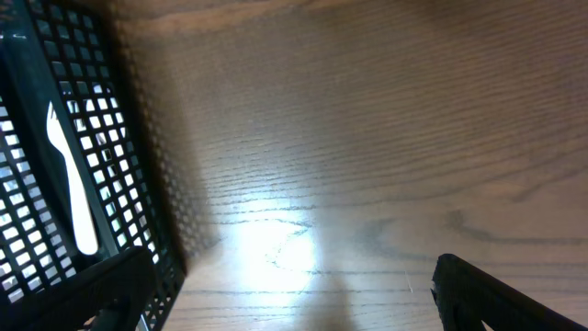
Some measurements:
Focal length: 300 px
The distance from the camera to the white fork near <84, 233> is 29.0 centimeters.
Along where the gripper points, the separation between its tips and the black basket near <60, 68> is 12.3 centimeters.
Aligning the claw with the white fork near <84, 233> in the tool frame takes 20.4 centimeters left and 11.1 centimeters down.
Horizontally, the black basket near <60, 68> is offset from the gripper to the left.
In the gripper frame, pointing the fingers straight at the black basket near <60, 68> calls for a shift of 14.8 centimeters left and 4.9 centimeters up.
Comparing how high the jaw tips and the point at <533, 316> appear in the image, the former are higher.
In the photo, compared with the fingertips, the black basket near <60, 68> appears higher.
